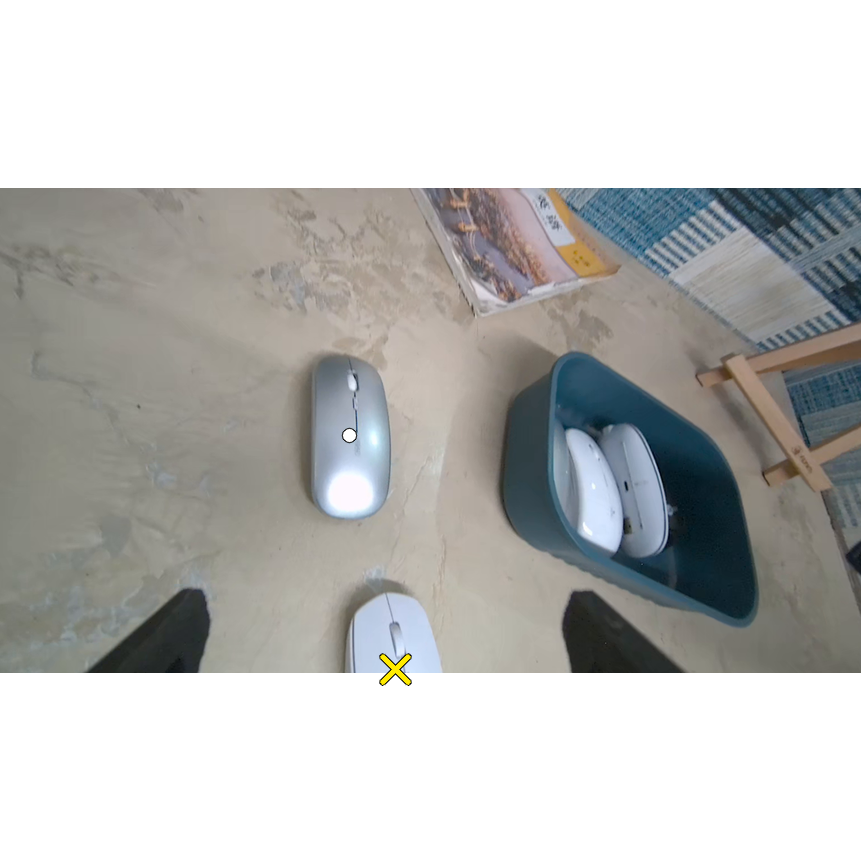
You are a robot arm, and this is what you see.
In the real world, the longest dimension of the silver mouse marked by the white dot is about 10.4 cm.
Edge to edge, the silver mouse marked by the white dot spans 5.3 cm.
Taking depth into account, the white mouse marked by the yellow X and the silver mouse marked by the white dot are 12.6 cm apart.
